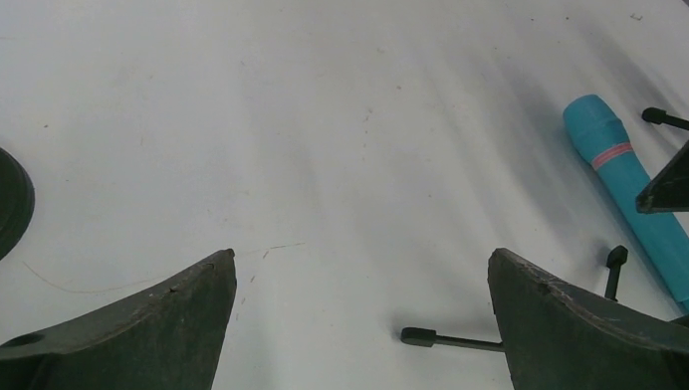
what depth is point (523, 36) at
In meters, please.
Approximately 0.511m

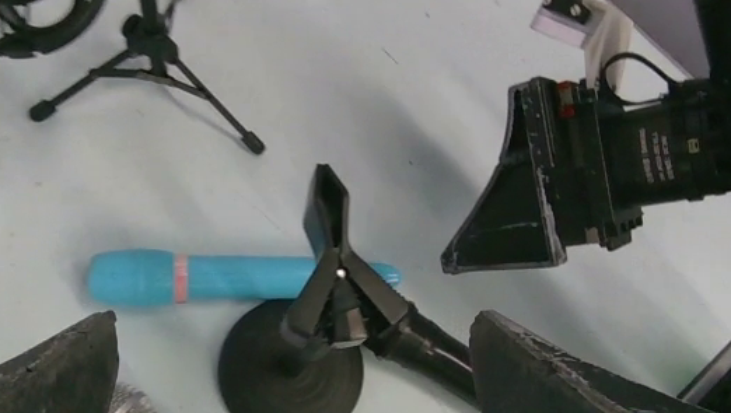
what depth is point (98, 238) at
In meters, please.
Approximately 0.462m

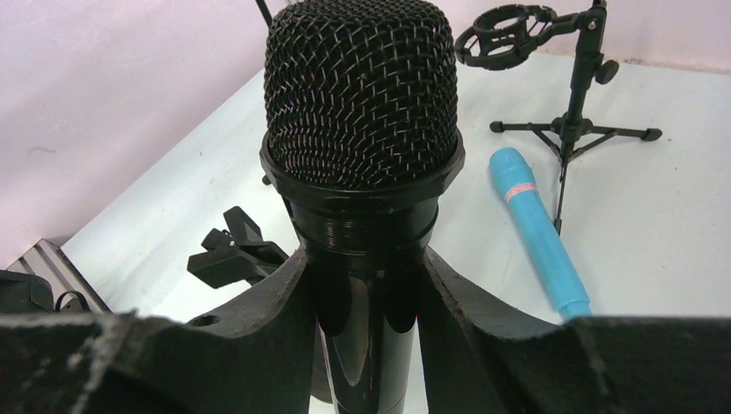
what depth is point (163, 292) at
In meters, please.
Approximately 0.519m

